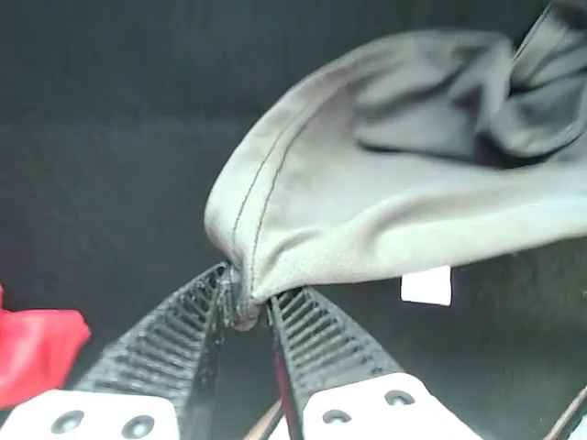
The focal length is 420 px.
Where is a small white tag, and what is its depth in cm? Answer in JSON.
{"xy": [426, 285], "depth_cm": 27.3}
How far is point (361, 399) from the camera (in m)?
0.078
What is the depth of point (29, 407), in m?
0.072
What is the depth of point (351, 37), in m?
0.293
